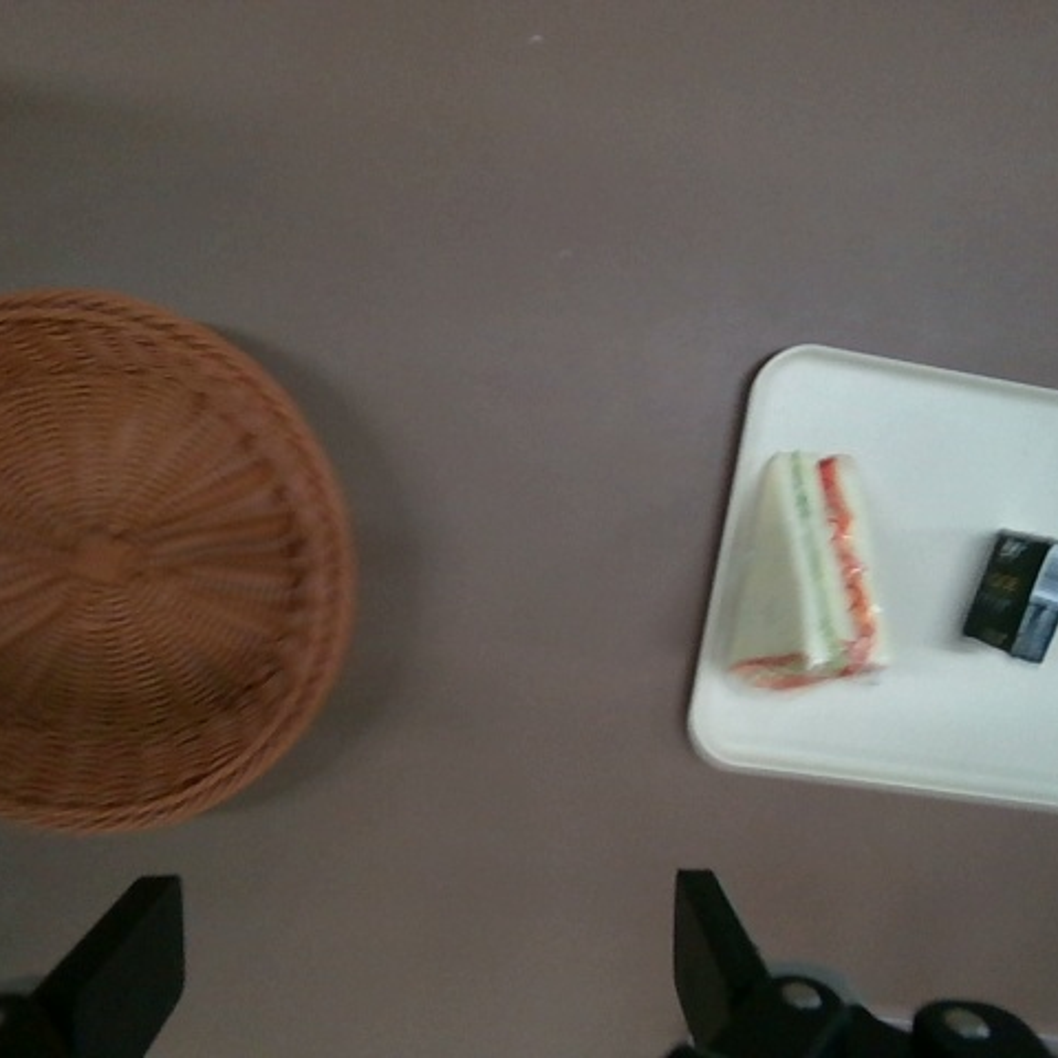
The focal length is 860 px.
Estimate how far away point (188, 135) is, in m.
0.483
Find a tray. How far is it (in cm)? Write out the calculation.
Pixel: (986, 759)
Edge pixels: (953, 797), (1030, 385)
Apparent size = √((1030 − 953)² + (797 − 385)²) = 419 px
True size ≈ 26.8 cm
Depth = focal length × true size / apparent size = 860 × 26.8 / 419 = 55.0 cm
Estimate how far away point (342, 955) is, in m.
0.538
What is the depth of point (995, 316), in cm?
52.6
